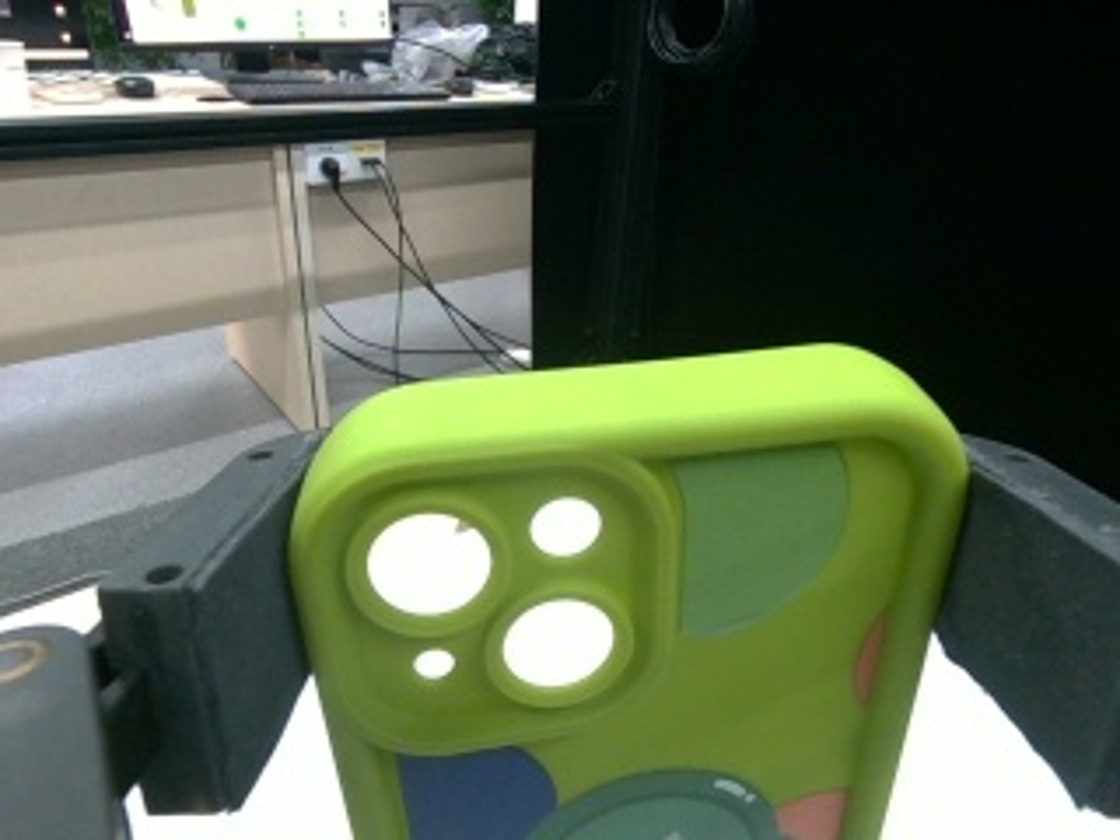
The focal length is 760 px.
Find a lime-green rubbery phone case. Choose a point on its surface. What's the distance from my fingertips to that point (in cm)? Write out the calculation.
Where the fingertips would meet: pixel (626, 471), depth ≈ 11.4 cm
Lime-green rubbery phone case: pixel (621, 551), depth ≈ 8.5 cm
Forward = object depth - fingertip depth = 8.5 - 11.4 = -2.9 cm
Right of the fingertips ≈ -0.3 cm
Down from the fingertips ≈ 0.7 cm
Total distance = √(forward² + right² + down²) = √((-2.9)² + (-0.3)² + 0.7²) = 3.0 cm
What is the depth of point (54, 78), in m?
1.456
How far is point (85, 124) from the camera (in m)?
0.883
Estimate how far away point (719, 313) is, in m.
1.373
